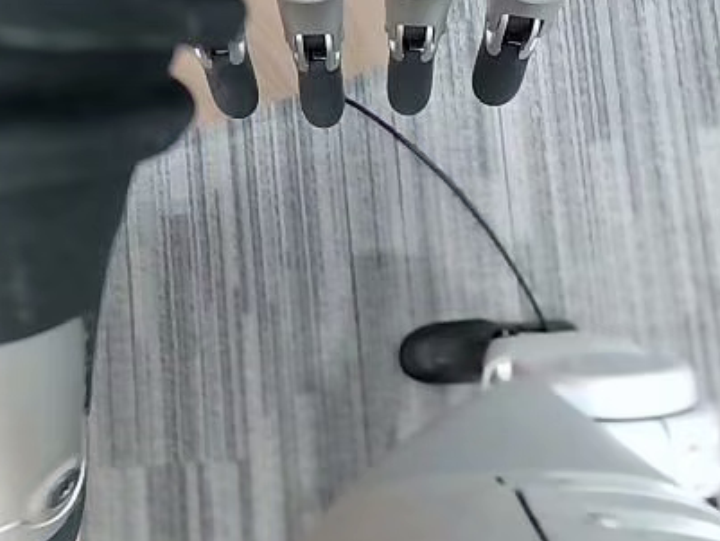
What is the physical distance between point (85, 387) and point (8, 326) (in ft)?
0.084

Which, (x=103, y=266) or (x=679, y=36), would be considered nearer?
(x=103, y=266)

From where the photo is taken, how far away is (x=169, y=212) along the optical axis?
0.641 m

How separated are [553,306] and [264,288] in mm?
311

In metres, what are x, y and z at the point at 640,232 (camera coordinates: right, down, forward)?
(0.290, -0.041, 0.624)

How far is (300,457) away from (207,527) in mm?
128

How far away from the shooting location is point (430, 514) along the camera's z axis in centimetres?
18.5

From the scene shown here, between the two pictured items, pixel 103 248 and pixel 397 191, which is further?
pixel 397 191

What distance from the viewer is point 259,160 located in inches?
25.14

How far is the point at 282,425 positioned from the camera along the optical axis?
0.623 m

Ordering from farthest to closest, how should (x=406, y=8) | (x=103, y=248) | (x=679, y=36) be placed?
(x=679, y=36) > (x=406, y=8) > (x=103, y=248)

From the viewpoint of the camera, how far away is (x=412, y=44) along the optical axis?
0.565ft

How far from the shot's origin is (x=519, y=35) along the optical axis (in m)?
0.150

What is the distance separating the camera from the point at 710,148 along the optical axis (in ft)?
2.034

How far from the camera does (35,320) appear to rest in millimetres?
60

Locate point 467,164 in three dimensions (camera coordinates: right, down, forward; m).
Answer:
(0.117, -0.118, 0.630)

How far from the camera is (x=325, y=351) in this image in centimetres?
62.6

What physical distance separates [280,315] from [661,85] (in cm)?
47.4

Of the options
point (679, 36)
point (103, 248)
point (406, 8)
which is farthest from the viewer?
point (679, 36)

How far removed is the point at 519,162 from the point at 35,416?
613 millimetres

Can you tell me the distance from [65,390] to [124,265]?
24.34 inches

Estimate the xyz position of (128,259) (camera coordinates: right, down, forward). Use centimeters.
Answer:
(-27.4, -1.3, 64.2)

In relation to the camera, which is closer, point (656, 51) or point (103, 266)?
point (103, 266)
